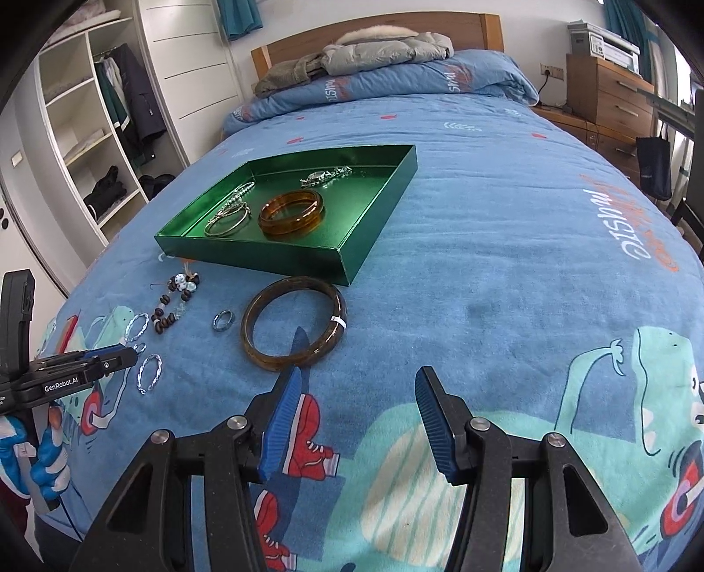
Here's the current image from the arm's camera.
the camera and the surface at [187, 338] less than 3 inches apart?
nope
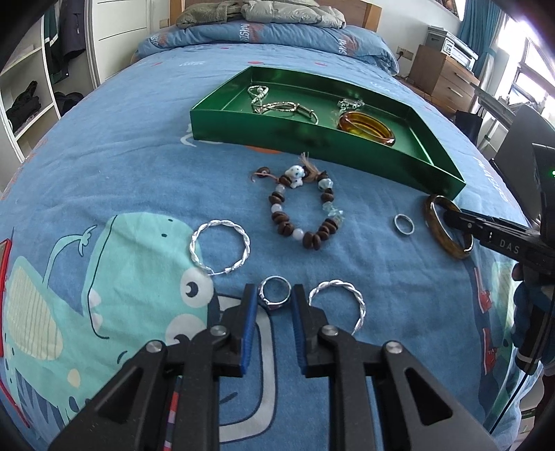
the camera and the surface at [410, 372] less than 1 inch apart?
nope
